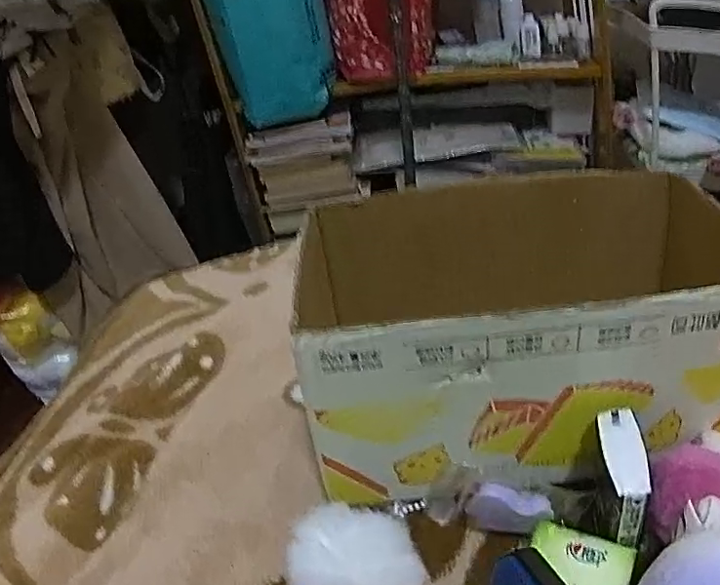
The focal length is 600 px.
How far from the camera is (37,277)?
3.120 ft

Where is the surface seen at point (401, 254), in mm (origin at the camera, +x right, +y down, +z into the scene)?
(27, -24, 387)

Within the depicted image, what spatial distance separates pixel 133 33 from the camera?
1.027m

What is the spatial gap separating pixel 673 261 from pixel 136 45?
100.8 centimetres

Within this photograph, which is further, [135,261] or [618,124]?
[135,261]

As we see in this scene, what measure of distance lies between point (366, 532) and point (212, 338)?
26.7 cm

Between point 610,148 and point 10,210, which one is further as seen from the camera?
point 610,148

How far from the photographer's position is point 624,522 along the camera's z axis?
23.9 cm

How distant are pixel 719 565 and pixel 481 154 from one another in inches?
38.54

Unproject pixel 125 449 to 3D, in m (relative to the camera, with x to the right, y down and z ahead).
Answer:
(-0.158, 0.106, 0.376)

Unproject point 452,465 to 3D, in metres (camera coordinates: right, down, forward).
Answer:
(0.048, 0.084, 0.289)

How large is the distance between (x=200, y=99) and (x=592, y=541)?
107.6 cm

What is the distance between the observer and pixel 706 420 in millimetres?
279

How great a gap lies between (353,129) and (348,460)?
2.965 feet

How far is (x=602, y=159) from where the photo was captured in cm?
106.7

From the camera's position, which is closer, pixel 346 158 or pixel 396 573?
pixel 396 573

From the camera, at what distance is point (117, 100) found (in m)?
0.983

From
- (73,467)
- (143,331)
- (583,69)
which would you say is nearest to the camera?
(73,467)

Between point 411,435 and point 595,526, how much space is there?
109 mm

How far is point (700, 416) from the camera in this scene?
27.7 cm

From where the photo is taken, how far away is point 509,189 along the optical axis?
0.366 m

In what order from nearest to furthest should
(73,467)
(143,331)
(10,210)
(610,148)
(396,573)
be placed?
1. (396,573)
2. (73,467)
3. (143,331)
4. (10,210)
5. (610,148)

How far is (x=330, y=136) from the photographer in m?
1.046
